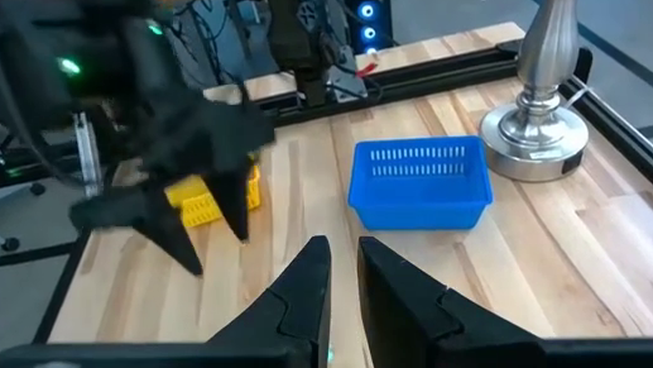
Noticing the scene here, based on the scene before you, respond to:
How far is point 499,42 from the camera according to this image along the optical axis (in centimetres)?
75.8

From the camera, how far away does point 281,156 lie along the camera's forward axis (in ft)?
2.10

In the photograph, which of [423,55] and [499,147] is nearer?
[499,147]

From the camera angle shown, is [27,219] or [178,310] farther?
[27,219]

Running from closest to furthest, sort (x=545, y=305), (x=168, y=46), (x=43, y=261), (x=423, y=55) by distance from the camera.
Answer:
(x=168, y=46)
(x=545, y=305)
(x=423, y=55)
(x=43, y=261)

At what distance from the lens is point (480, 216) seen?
1.495ft

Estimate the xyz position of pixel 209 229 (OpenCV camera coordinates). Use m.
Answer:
(-0.159, 0.062, 0.552)

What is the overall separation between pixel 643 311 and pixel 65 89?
495mm

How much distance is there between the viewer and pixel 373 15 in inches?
85.94

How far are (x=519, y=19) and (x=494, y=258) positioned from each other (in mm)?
2725

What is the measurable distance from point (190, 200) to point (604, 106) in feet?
1.87

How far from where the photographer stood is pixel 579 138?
507 millimetres

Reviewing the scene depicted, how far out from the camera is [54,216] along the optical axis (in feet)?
6.50

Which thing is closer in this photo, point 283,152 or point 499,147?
point 499,147

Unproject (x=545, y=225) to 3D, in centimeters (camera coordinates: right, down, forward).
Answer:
(24.5, 4.7, 46.6)

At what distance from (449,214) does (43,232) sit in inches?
82.32

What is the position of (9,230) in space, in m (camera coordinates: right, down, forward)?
(-1.568, 0.231, 1.960)

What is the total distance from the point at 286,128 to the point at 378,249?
0.61 metres

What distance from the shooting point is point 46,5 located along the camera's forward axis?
0.772ft

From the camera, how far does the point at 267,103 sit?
2.384 ft

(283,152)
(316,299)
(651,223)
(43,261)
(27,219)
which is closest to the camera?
(316,299)

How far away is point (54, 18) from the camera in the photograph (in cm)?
23.6

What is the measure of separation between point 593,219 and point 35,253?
212.1cm
